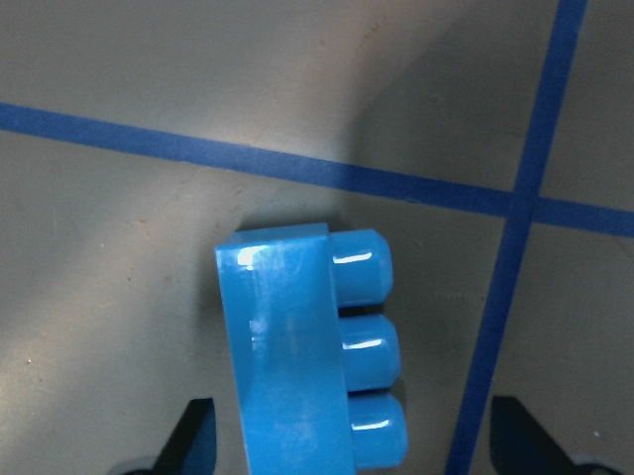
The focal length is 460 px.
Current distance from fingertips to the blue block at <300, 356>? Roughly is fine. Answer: 1 inch.
